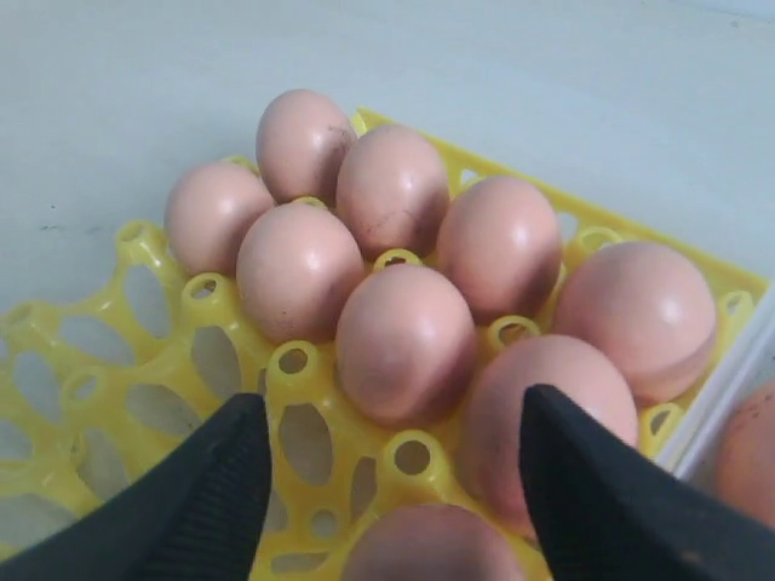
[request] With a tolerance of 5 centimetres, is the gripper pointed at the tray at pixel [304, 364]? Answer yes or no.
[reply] Yes.
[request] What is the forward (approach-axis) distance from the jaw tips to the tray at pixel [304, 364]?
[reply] 0.059 metres.
